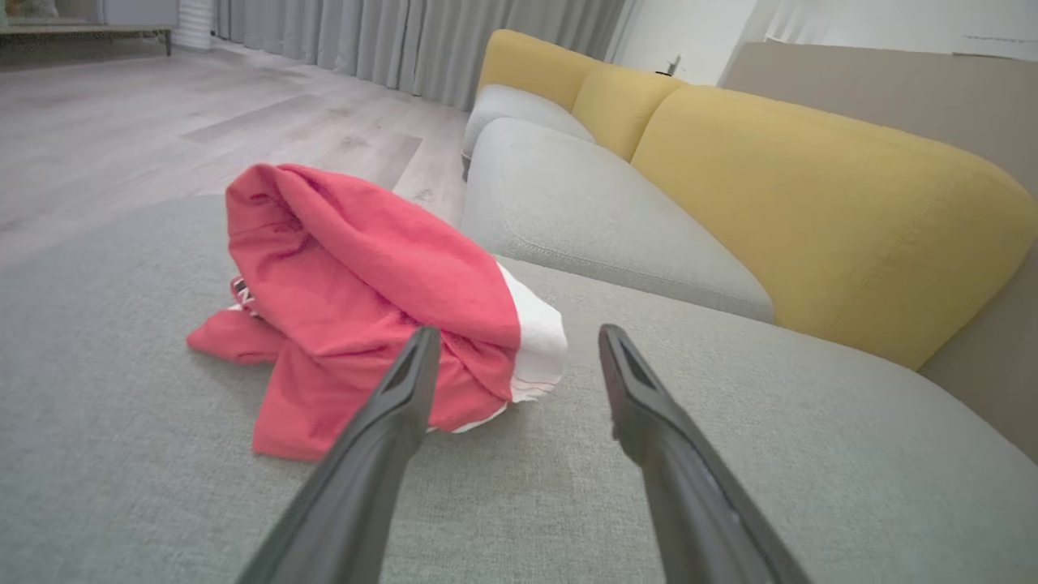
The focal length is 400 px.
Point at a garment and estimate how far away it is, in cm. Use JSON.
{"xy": [356, 308], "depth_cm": 18.9}
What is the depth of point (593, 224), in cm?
67.9
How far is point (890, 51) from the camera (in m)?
0.963
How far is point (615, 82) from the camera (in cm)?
191.4
